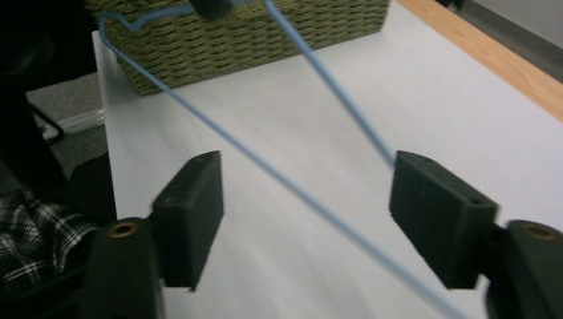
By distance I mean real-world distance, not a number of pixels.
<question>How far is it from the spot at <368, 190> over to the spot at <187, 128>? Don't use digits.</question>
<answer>Twenty-two centimetres</answer>
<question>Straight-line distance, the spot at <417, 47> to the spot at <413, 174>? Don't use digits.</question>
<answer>Forty-one centimetres</answer>
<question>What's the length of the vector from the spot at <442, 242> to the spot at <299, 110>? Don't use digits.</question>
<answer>Twenty-nine centimetres</answer>
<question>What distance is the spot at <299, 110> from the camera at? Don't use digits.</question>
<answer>Thirty-six centimetres</answer>
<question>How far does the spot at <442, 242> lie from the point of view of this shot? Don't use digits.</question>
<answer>Eight centimetres</answer>
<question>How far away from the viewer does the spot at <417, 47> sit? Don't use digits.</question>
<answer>Forty-three centimetres</answer>
